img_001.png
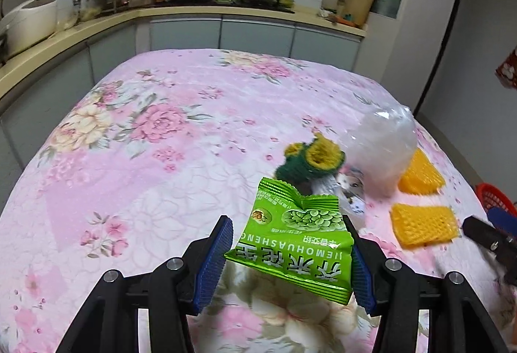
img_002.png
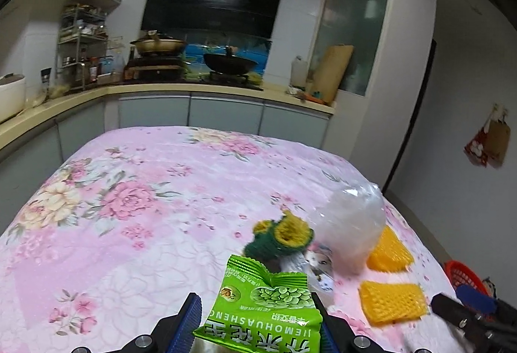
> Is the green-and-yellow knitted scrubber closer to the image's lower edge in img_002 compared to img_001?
yes
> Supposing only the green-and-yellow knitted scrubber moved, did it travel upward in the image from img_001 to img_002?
no
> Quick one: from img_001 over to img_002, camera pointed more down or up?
up
